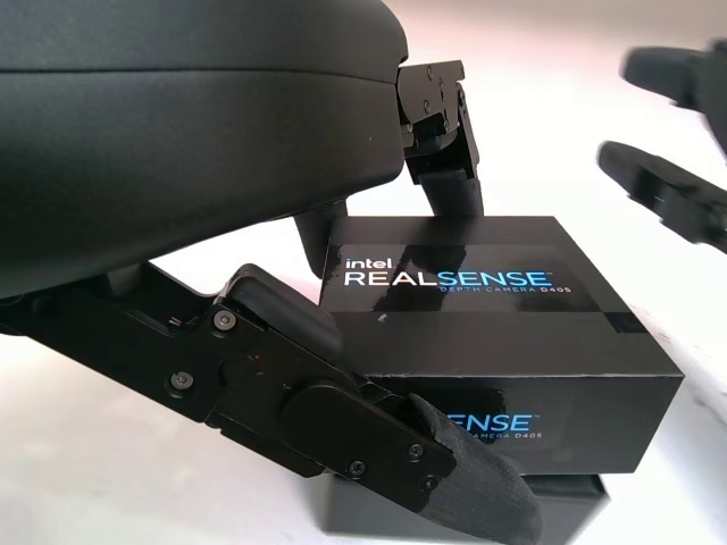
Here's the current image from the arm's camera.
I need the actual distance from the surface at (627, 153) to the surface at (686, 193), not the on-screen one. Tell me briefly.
~5.6 cm
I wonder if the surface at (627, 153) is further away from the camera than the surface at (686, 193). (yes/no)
yes
